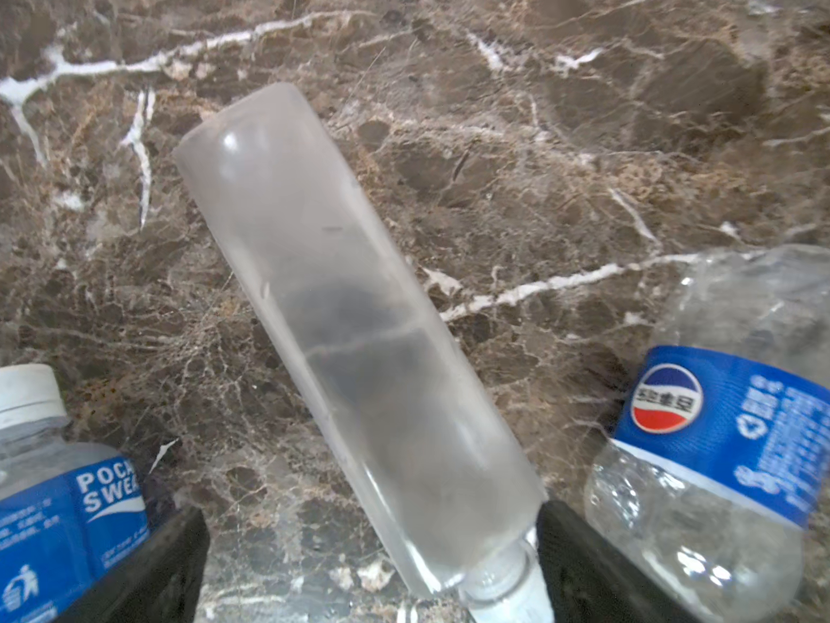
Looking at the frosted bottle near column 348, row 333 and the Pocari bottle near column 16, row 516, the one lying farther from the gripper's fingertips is the Pocari bottle.
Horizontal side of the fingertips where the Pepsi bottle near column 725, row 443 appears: right
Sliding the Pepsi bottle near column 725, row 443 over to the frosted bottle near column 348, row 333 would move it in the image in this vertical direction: up.
